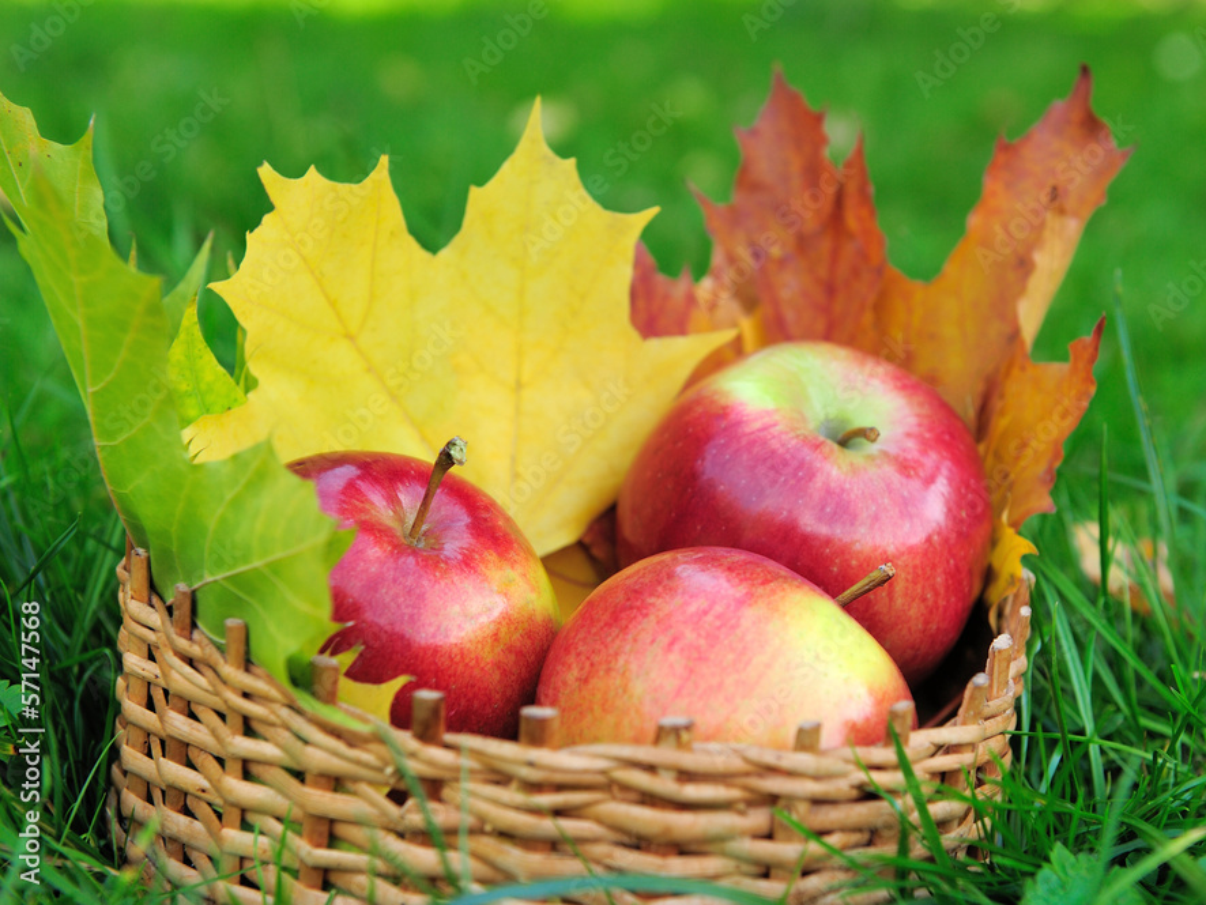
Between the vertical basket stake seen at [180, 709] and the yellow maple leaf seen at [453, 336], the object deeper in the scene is the yellow maple leaf.
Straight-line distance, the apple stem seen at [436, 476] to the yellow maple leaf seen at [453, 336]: 70 millimetres.
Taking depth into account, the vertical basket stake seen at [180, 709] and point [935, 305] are 223 millimetres apart.
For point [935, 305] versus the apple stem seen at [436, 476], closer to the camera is the apple stem seen at [436, 476].
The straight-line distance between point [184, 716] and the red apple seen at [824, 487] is 147 millimetres.
